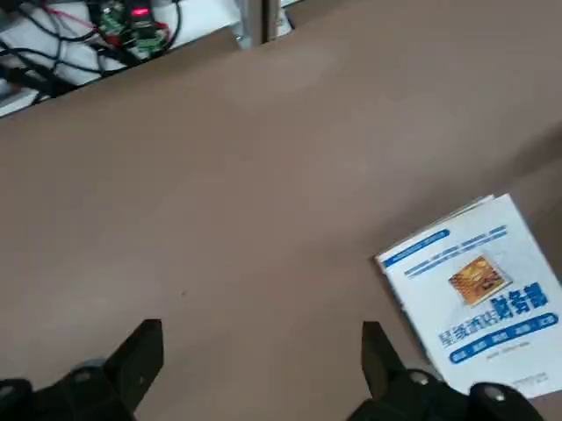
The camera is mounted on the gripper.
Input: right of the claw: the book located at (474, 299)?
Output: yes
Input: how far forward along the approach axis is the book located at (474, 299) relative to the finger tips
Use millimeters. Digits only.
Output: 261
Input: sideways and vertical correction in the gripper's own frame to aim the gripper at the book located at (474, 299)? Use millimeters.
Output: right 243 / down 88
